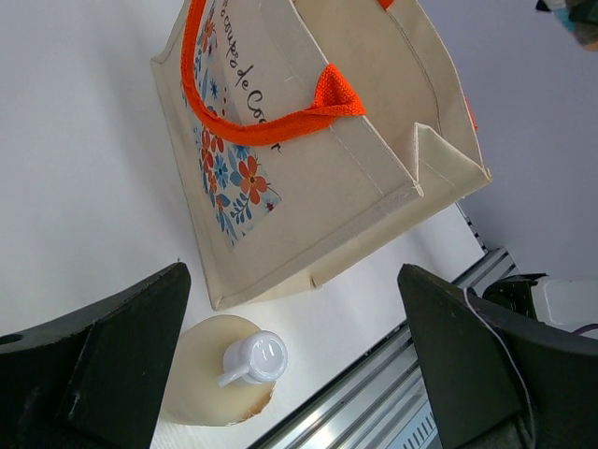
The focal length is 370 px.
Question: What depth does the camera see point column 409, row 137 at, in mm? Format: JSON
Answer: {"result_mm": 251}

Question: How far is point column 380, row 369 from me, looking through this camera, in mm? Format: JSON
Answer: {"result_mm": 479}

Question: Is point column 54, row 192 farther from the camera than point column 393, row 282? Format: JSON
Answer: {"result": false}

